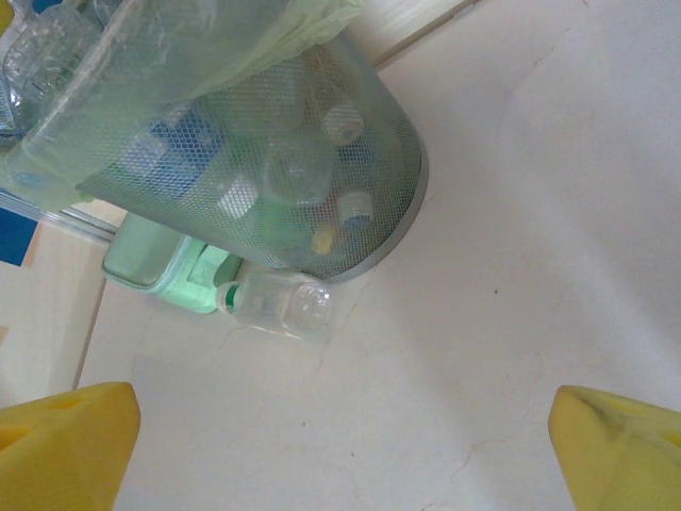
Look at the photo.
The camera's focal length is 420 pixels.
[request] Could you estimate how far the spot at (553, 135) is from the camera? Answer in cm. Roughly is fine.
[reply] about 35 cm
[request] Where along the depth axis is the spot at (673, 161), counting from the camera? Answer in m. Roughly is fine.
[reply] about 0.28 m
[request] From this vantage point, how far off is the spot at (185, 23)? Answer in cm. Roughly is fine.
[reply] about 21 cm
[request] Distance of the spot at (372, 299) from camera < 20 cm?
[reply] no
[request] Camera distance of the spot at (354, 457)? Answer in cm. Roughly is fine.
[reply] about 35 cm
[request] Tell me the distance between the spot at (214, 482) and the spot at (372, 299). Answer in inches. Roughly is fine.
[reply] about 10 in
